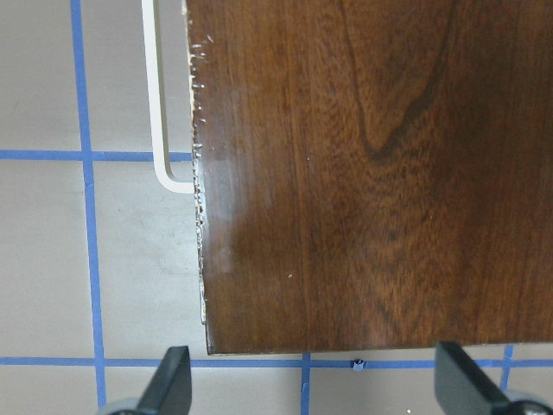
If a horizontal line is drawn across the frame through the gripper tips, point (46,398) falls below it.
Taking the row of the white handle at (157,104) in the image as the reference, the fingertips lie below it.
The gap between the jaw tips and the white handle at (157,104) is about 0.195 m.
